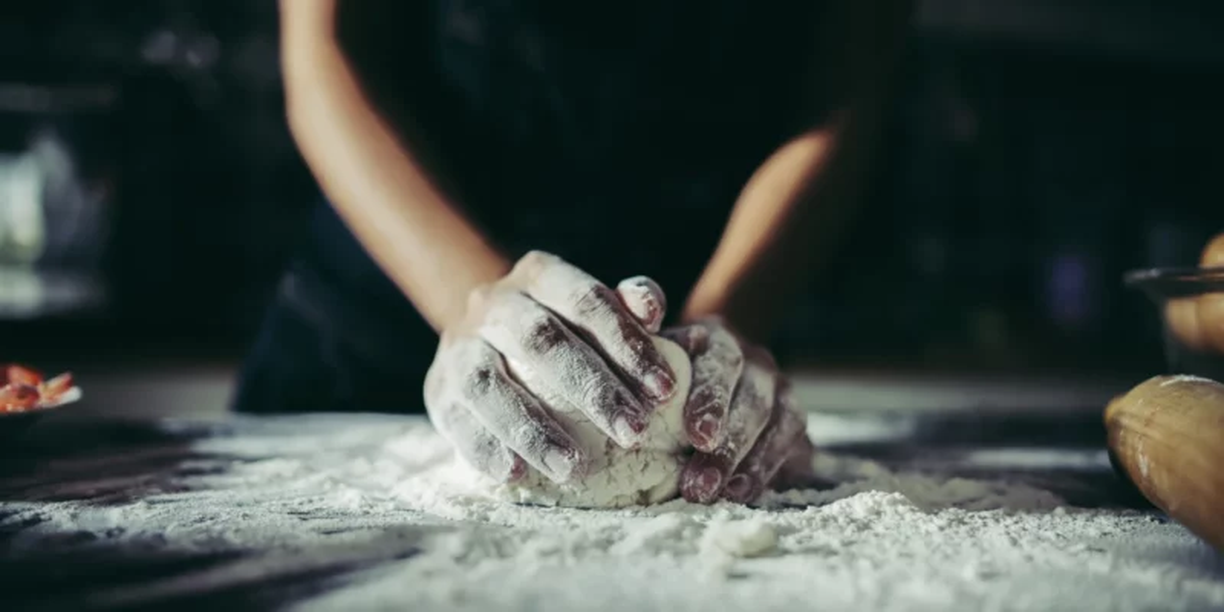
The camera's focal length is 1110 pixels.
What depth does the camera see the raw dough at pixel x=609, y=458 at (inches)? Answer in JSON.
Answer: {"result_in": 18.5}
